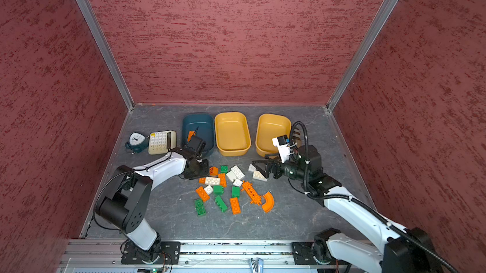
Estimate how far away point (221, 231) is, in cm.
80.5
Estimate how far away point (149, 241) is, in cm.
62.5
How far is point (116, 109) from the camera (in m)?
1.126
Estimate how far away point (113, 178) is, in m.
0.456
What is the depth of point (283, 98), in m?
1.243
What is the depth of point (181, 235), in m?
0.793
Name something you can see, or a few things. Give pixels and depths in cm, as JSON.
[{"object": "green long lego brick", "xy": [221, 204], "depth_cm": 85.0}, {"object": "orange long lego beam", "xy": [247, 187], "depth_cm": 90.4}, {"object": "orange curved lego piece", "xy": [268, 205], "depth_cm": 86.1}, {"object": "aluminium front rail", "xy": [86, 252], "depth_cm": 76.0}, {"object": "green lego cube", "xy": [235, 191], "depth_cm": 87.4}, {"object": "orange 2x4 lego", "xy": [235, 208], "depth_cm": 85.2}]
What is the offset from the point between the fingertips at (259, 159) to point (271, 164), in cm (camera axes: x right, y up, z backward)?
2.7, -0.3, 9.2
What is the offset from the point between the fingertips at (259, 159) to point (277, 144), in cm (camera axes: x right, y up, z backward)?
5.3, 6.5, 7.1
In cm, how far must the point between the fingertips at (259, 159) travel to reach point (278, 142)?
11.6
